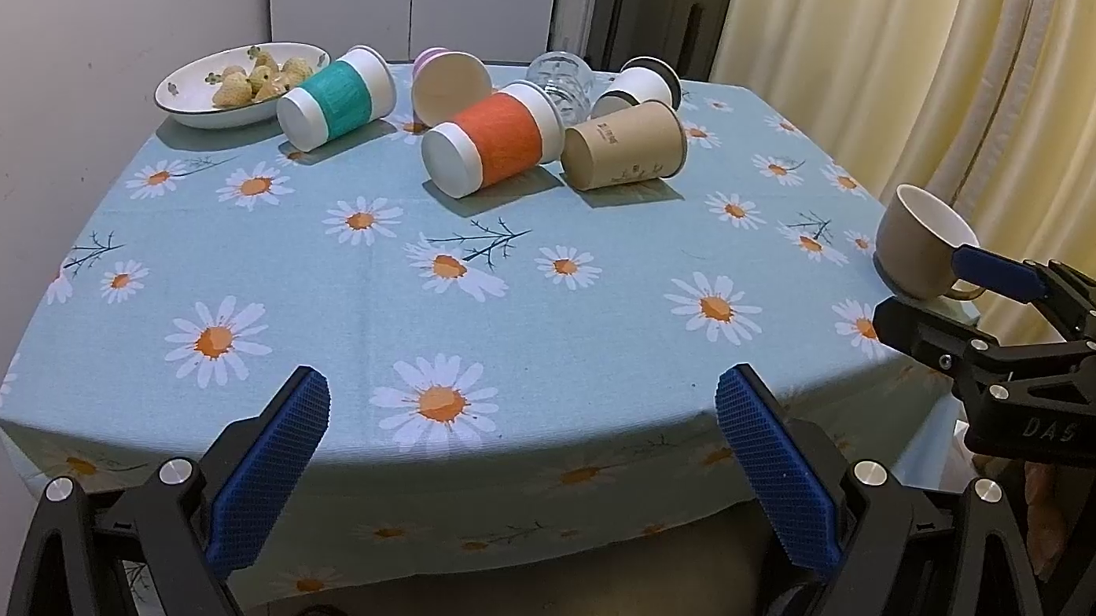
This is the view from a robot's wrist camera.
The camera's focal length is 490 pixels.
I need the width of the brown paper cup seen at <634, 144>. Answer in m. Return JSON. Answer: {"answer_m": 0.058}
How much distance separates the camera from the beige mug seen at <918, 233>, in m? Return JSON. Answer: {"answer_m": 0.304}
